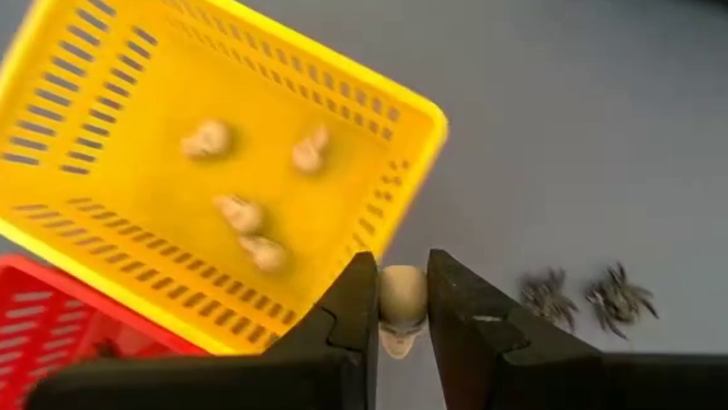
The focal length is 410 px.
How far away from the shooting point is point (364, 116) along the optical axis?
0.576 ft

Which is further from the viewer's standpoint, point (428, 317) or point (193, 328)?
point (193, 328)

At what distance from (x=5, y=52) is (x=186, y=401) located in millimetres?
261

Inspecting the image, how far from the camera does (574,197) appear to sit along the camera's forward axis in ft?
0.653

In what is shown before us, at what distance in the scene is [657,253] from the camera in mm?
197

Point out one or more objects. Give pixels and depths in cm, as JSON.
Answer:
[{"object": "small tan trinket", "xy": [400, 290], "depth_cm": 9.8}]

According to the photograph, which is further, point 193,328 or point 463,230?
point 463,230

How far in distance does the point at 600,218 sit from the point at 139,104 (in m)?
0.231

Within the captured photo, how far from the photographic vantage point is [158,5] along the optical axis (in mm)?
176

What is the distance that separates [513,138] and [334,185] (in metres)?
0.089

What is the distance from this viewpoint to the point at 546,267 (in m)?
0.198

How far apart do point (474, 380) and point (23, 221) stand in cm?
17.0

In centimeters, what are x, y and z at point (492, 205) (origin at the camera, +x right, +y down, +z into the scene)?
(6.2, 0.0, 20.0)

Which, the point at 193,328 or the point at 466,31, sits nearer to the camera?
the point at 193,328

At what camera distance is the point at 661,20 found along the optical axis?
0.200 meters

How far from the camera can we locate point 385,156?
19.7cm

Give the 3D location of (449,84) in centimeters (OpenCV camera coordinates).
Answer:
(4.1, -5.9, 20.2)

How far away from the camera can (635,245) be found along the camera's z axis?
0.648 feet
